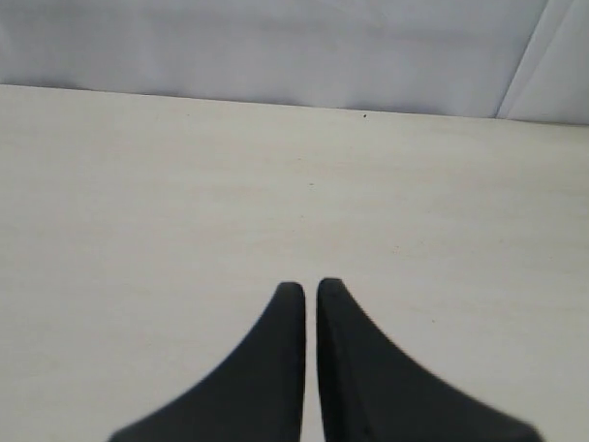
Query: What's the distance from my viewpoint to the point at x=226, y=397? No need to be exact. Write numbers in words.
Result: Seven centimetres.
Query: If I'm looking through this camera, how far away is the point at x=23, y=394? No need to be exact. Write numbers in words.
Result: Thirty-one centimetres.
Query: What's the camera depth reading for the point at x=514, y=116? No need to be exact. Write numbers in words.
Result: Seventy-five centimetres.
Query: How far back from the lens is the point at x=345, y=24? No need to be exact. Write numbers in words.
Result: Sixty-six centimetres.
Query: Is the point at x=207, y=104 at less than 100 centimetres from the camera? True or false?
Result: True.
Query: What's the depth to the point at x=369, y=37? No need to be exact. Write numbers in words.
Result: Sixty-seven centimetres.
Query: Please tell me the depth of the point at x=70, y=319 as seen from the camera. No need to be exact. Write numbers in words.
Result: Thirty-six centimetres.
